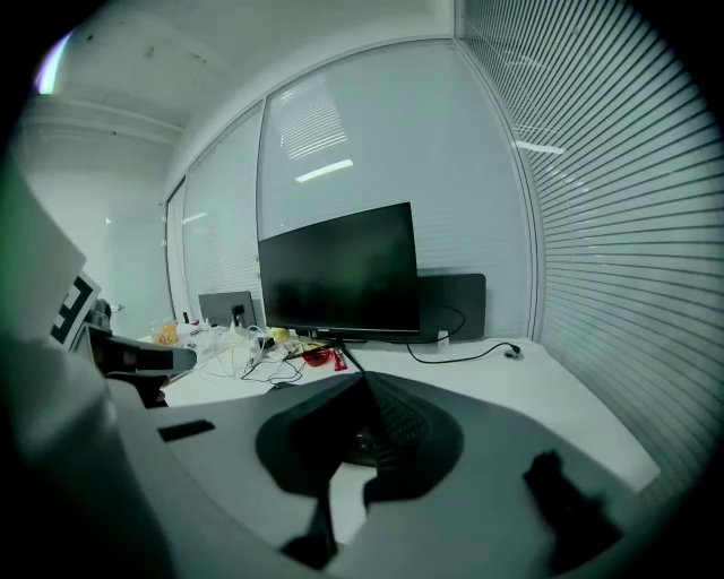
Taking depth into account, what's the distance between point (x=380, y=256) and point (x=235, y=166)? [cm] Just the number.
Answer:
127.9
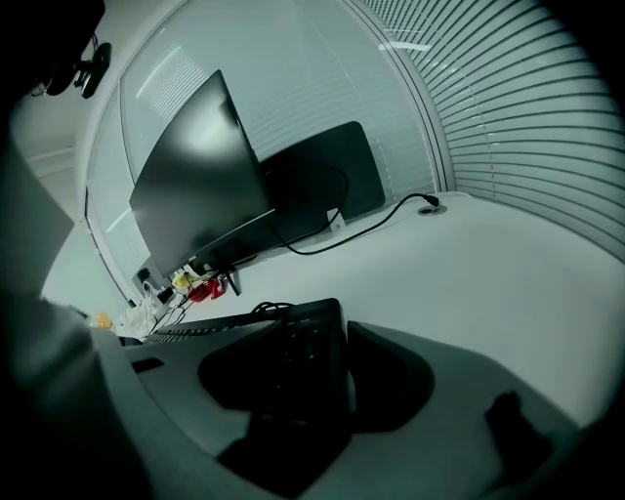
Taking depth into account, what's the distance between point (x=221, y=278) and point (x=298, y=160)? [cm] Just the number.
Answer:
39.9
